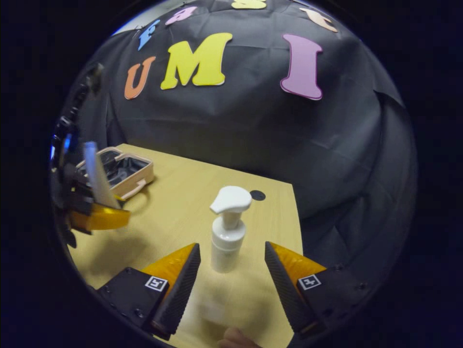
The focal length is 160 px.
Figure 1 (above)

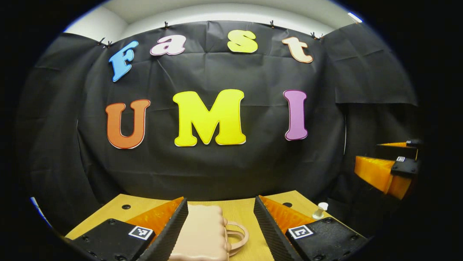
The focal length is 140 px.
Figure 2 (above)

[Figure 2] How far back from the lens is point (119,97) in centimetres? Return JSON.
{"result_cm": 55.4}
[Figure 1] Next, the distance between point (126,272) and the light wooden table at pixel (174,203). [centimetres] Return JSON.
{"result_cm": 39.1}
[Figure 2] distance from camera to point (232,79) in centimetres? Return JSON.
{"result_cm": 63.0}
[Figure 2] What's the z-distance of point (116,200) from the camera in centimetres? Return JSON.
{"result_cm": 44.0}
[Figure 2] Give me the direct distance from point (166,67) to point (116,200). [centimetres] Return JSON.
{"result_cm": 86.7}
